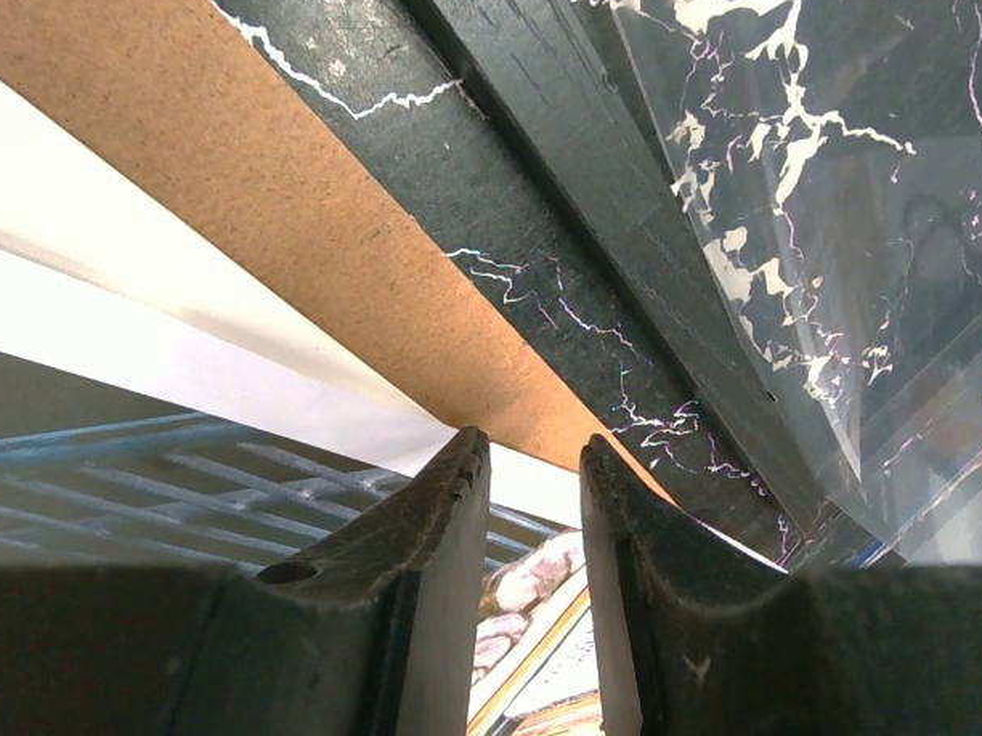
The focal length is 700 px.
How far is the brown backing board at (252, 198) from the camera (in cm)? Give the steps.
Real size: about 2.6 cm
Edges: (216, 246), (317, 115)
Size in the image = sqrt((317 - 216)^2 + (246 - 115)^2) = 165 px
Distance from the camera = focal length * real size / size in the image = 700 * 2.6 / 165 = 11.0 cm
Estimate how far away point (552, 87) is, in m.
0.125
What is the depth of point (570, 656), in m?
0.247
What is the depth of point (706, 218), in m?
0.165
